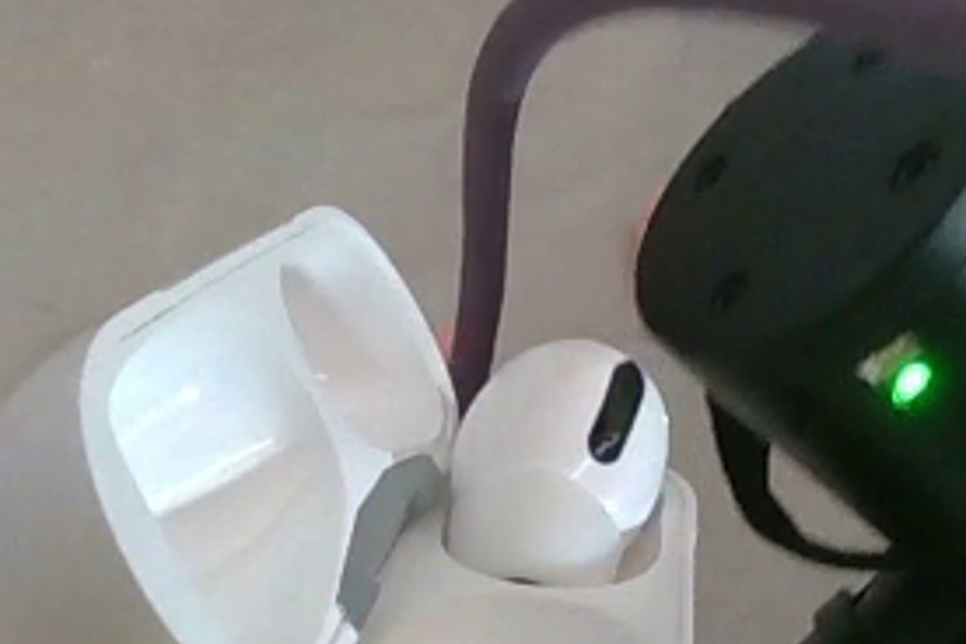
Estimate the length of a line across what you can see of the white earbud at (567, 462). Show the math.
True size ≈ 1.5 cm
Endpoints: (453, 451), (662, 472)
Apparent size = √((662 - 453)² + (472 - 451)²) = 210 px
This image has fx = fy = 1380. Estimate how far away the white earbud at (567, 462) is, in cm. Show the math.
Distance from the camera = focal length · true size / apparent size = 1380 · 1.5 / 210 = 9.9 cm
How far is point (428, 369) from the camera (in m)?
0.108
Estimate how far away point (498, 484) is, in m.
0.091
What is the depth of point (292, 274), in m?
0.094
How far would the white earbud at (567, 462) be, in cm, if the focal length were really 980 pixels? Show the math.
Distance from the camera = focal length · true size / apparent size = 980 · 1.5 / 210 = 7.0 cm
